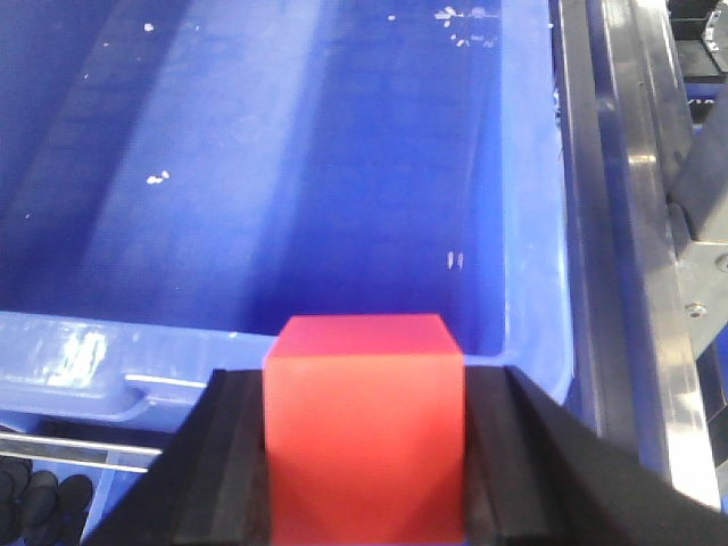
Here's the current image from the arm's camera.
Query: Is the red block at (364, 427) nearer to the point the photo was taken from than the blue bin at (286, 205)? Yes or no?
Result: yes
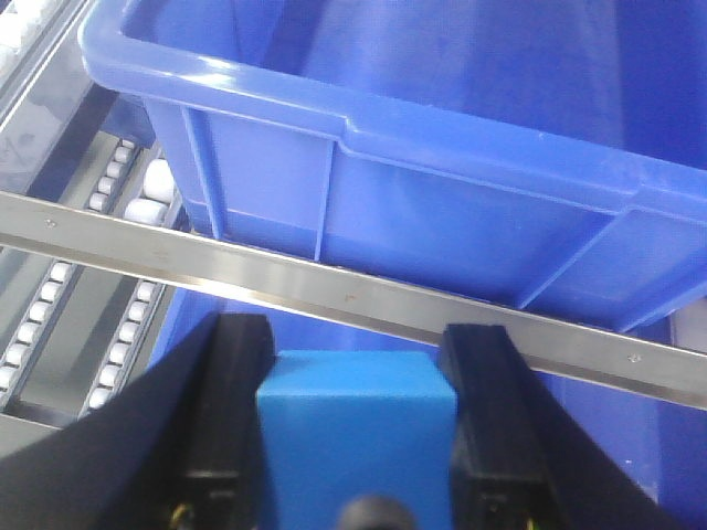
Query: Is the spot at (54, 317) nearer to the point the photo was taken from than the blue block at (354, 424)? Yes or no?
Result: no
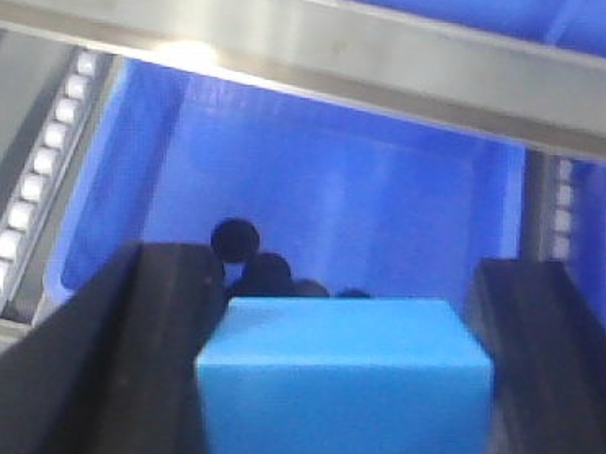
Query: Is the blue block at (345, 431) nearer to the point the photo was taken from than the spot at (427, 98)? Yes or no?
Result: yes
